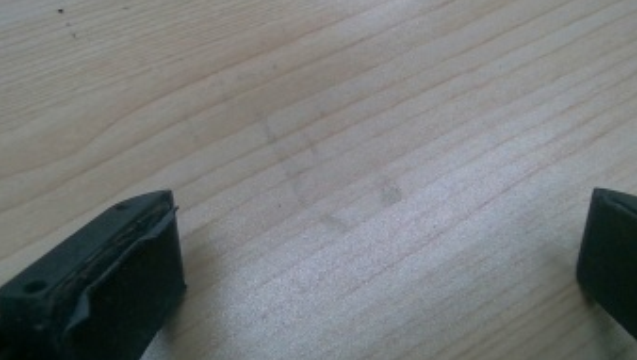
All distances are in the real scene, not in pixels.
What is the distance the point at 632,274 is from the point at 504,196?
41 millimetres

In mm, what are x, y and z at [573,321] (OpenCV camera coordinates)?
(59, 33, 91)

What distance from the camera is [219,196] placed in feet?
0.359

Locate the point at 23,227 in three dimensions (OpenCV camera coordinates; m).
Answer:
(-0.076, 0.012, 0.108)

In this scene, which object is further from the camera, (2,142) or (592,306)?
(2,142)

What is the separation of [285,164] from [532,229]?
0.066 m

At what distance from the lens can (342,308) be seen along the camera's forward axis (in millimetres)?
95

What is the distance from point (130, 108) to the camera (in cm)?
12.3

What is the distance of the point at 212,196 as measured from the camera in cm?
10.9

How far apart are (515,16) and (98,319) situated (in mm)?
143

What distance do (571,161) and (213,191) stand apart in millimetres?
98

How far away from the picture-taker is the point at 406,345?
0.091 m

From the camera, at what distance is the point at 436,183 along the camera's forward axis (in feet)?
0.354

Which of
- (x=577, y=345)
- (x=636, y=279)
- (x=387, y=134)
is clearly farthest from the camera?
(x=387, y=134)

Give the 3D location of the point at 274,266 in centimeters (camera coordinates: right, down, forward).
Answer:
(-1.1, 2.1, 10.0)

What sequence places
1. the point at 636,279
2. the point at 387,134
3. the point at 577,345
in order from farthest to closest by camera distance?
the point at 387,134
the point at 577,345
the point at 636,279

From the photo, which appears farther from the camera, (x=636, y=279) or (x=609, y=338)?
(x=609, y=338)

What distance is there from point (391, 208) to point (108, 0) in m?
0.120

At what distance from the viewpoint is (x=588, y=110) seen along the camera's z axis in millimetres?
116

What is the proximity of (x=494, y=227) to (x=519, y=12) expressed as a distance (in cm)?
7.9

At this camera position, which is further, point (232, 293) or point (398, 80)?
point (398, 80)

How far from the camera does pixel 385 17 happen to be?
0.135m

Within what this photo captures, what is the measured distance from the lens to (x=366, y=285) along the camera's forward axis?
9.7cm
